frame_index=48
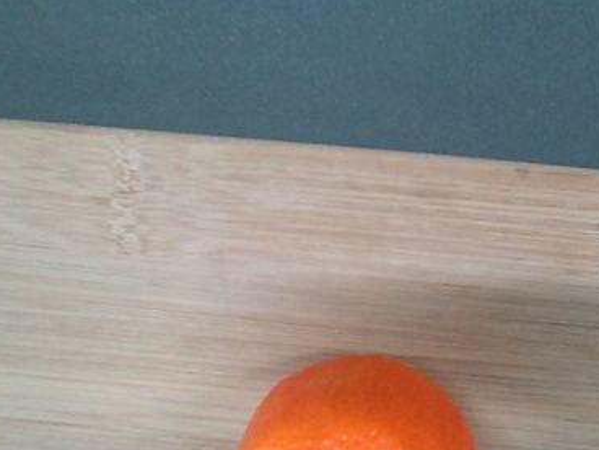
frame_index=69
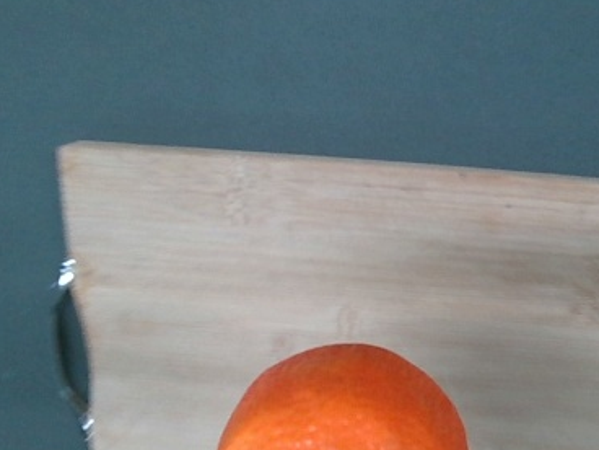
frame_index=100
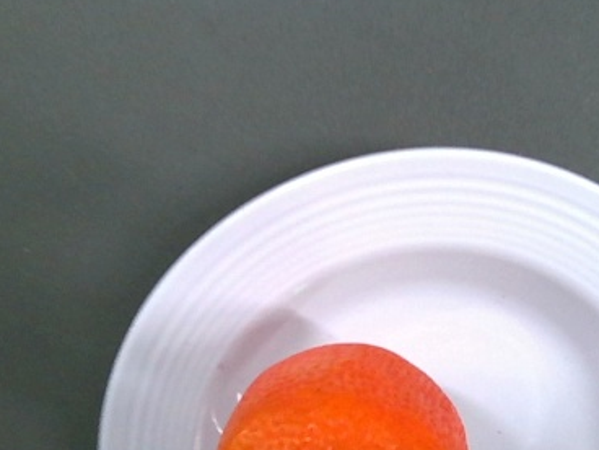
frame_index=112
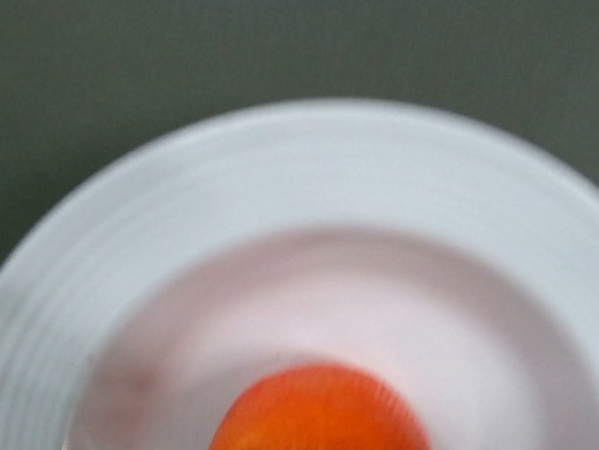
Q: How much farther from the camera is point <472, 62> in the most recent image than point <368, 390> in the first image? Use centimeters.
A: 3.3 cm
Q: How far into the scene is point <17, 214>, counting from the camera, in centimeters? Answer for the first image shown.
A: 19.7 cm
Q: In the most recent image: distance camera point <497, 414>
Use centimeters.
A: 18.7 cm
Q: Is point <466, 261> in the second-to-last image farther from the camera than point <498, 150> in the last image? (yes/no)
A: Yes
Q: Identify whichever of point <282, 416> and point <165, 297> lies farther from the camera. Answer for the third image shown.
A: Point <165, 297>
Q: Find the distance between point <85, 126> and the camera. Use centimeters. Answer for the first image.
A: 19.5 cm
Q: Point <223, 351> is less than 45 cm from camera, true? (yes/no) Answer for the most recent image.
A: Yes
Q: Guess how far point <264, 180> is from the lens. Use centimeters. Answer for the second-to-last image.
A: 22.7 cm
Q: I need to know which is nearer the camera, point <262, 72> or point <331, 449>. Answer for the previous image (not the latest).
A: Point <331, 449>
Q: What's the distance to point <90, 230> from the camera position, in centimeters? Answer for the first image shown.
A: 19.4 cm
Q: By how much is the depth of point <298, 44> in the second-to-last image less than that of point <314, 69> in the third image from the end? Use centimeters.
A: 9.6 cm
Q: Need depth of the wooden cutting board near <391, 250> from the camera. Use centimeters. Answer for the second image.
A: 31.6 cm
